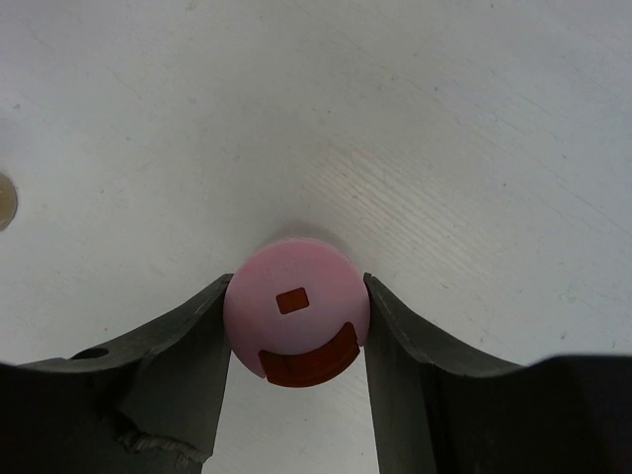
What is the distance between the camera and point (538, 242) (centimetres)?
roughly 22.4 centimetres
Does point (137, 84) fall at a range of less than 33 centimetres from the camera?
yes
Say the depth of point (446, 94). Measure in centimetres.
roughly 21.9 centimetres
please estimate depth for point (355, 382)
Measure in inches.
roughly 9.1 inches
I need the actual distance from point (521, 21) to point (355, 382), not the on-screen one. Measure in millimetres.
roughly 229 millimetres
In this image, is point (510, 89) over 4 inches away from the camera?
yes
